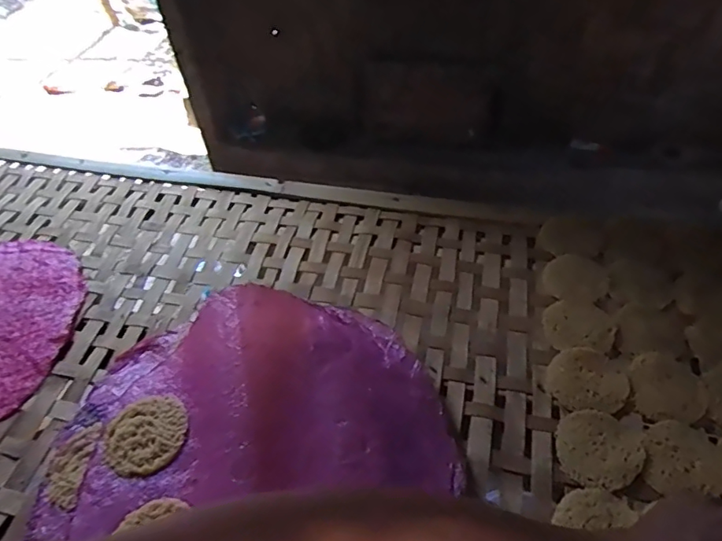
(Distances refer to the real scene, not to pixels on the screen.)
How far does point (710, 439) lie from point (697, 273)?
0.213 m

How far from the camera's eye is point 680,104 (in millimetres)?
918

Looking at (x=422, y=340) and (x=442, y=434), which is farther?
(x=422, y=340)

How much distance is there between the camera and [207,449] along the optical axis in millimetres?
474

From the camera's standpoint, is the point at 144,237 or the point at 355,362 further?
the point at 144,237

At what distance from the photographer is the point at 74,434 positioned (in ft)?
1.713

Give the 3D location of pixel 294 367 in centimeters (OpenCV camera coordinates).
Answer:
(-6.6, 9.5, 52.5)

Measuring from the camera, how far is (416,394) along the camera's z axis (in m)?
0.555

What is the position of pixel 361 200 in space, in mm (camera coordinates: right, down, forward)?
(0, -103, 785)

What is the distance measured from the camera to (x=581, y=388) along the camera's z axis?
1.872ft

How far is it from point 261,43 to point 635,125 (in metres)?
0.715

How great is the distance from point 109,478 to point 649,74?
974 millimetres

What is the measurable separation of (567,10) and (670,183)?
14.42 inches

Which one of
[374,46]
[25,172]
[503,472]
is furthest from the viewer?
[374,46]

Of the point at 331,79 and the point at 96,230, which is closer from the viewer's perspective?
the point at 96,230

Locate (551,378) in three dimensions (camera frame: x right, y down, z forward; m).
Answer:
(0.208, 0.118, 0.584)

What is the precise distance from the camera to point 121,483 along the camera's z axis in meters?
0.471

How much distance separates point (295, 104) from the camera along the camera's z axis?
3.440 ft

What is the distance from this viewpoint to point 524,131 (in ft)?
3.262

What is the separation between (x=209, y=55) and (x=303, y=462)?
0.805 meters

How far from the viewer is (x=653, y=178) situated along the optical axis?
989 millimetres

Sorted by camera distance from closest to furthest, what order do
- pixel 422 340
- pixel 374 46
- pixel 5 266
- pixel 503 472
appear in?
1. pixel 503 472
2. pixel 422 340
3. pixel 5 266
4. pixel 374 46

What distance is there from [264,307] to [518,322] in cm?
30.1
